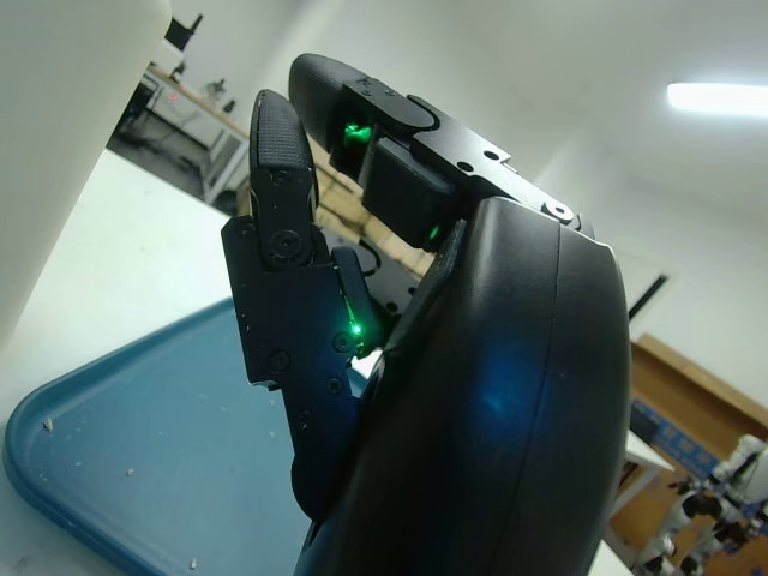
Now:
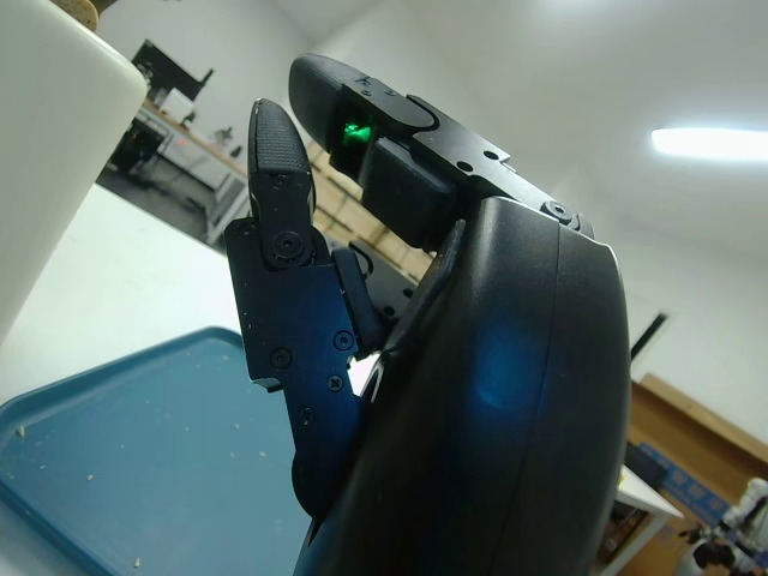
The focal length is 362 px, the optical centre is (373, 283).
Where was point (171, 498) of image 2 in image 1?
[214, 486]
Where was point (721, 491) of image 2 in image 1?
[711, 446]
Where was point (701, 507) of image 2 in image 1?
[690, 460]
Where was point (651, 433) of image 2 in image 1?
[645, 391]
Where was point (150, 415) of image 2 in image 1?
[182, 397]
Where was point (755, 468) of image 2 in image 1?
[747, 426]
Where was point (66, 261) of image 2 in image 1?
[72, 229]
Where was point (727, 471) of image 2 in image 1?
[719, 427]
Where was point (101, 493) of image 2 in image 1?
[143, 488]
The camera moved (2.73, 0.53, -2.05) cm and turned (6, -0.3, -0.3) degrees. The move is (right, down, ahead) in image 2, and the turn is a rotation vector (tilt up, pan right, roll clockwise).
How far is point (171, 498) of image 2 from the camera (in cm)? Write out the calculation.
Match in image 1: (214, 486)
Lens distortion: small
Corrected for the turn = (214, 486) rotated by (-6, 0.3, 0.3) degrees = (204, 538)
Parallax in y = 538 - 498 = 40 px
Pixels from centre = 538 - 283 = 255 px
Depth = (focal length × move down - pixels from centre × move ahead) / parallax = (362 × 0.53 - 255 × (-2.05)) / 40 = (191.86 - (-522.75)) / 40 = 714.61 / 40 = 17.9 cm
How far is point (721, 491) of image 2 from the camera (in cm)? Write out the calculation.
Match in image 1: (711, 446)
Lens distortion: too large to triangulate
Depth ≈ 224.9 cm
